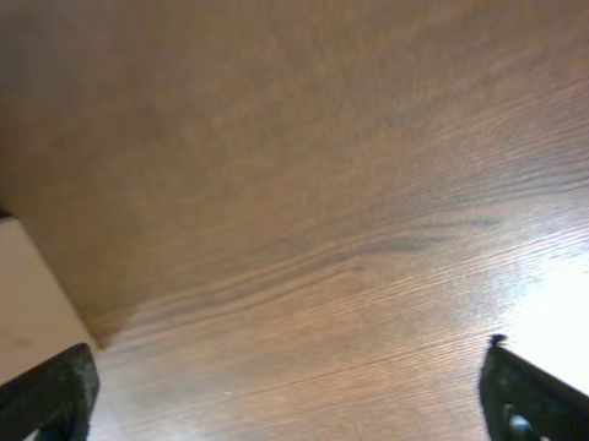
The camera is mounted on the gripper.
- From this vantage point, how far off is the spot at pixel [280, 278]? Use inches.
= 11.8
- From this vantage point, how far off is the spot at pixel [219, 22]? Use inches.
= 10.5
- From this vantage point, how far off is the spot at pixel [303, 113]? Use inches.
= 10.7
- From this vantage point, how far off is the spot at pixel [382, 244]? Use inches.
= 11.2
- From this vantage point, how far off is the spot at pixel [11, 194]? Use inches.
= 12.5
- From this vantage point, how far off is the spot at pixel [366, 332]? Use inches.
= 11.8
